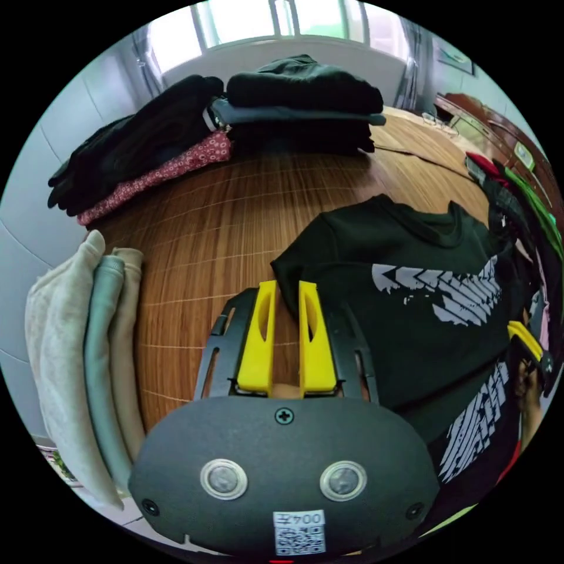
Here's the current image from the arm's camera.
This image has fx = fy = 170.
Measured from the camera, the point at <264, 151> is 31.3 centimetres away.
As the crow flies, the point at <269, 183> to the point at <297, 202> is 8.0 centimetres.
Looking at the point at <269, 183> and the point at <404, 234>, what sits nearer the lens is the point at <404, 234>.
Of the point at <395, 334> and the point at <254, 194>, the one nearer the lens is the point at <395, 334>.
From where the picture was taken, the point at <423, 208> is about 24.2 centimetres away.
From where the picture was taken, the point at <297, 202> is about 25.8 centimetres away.
